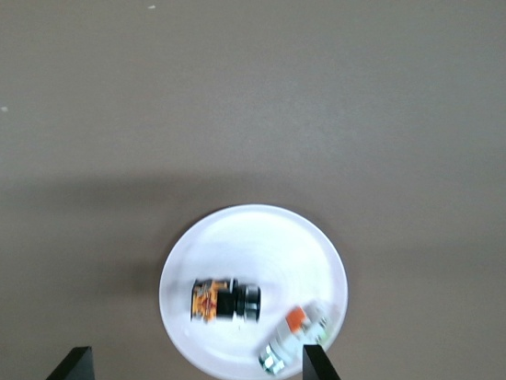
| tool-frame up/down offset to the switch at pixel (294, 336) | Down 7.0 centimetres. |
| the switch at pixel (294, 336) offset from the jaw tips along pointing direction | 17.0 centimetres. |
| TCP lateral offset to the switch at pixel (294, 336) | Right 8.3 centimetres. |
